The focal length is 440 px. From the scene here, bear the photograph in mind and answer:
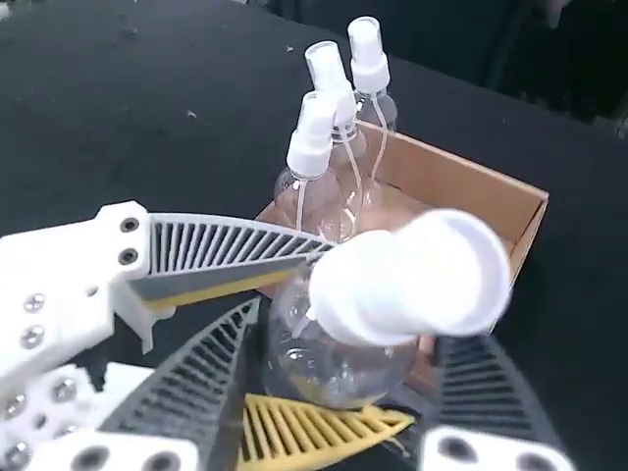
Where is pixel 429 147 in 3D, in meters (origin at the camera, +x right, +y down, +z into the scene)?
(0.087, -0.059, 0.320)

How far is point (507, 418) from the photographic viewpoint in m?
0.084

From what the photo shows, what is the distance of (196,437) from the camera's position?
83mm

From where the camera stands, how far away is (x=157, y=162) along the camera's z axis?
36.3 centimetres

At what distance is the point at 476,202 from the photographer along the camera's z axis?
316 millimetres

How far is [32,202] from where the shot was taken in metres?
0.346

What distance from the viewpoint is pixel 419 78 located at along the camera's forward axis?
1.326ft

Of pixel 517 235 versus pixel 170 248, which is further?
pixel 517 235

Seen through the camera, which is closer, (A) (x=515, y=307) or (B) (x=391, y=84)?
(A) (x=515, y=307)

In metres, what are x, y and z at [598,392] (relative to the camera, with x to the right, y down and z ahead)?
(0.167, 0.094, 0.257)

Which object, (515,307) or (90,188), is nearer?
(515,307)

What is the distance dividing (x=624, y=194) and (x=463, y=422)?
1.066 ft

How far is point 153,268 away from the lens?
0.456 ft

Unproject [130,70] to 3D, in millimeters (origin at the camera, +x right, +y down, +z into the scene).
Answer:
(-171, -154, 430)

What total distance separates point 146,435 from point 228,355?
2.4 cm

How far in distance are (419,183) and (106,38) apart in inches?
14.09

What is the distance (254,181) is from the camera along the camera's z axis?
0.348 meters

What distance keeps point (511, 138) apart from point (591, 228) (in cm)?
9.3

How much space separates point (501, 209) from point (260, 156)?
18.6cm

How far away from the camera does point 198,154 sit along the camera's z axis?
0.366 metres

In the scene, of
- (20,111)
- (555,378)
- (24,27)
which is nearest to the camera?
(555,378)

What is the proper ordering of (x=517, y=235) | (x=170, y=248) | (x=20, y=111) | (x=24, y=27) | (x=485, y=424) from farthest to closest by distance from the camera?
(x=24, y=27) > (x=20, y=111) > (x=517, y=235) > (x=170, y=248) > (x=485, y=424)

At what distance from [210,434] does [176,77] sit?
1.309 ft
